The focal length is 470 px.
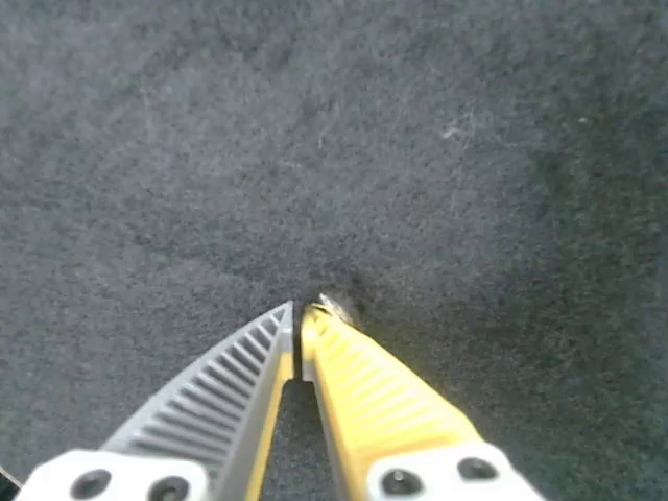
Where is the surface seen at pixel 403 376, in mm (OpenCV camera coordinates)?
(15, 25, 90)

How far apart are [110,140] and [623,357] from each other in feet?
0.418

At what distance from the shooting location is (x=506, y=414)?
0.121m

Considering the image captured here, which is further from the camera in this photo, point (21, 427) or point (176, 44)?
point (21, 427)

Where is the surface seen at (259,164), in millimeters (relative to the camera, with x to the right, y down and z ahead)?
(-14, -17, 101)

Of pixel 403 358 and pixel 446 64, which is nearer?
pixel 446 64

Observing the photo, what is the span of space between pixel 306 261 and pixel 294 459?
5.8cm

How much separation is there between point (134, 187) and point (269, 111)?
34 millimetres

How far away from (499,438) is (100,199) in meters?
0.113

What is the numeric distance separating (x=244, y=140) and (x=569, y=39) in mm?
67

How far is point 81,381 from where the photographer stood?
0.121 meters

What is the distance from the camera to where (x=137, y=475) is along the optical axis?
0.220 ft

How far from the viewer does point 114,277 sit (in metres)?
0.111

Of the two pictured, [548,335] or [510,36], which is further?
[548,335]

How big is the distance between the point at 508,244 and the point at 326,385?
0.166ft

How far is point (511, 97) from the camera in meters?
0.095

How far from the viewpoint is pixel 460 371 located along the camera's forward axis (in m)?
0.117

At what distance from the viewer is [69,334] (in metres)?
0.117

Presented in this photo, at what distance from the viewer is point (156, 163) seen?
10.2 centimetres

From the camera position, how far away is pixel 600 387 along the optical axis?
0.384 ft

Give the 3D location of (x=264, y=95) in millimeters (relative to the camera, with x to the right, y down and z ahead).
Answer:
(-12, -30, 97)
